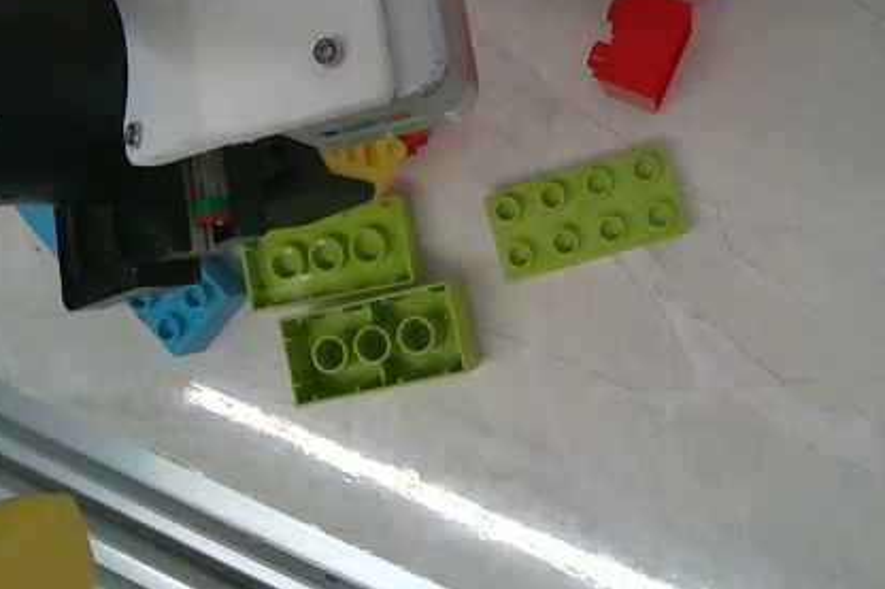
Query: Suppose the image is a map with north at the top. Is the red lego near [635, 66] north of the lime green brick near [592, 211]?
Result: yes
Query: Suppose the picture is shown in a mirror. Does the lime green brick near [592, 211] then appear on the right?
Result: no
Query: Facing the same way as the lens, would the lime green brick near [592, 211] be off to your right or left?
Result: right
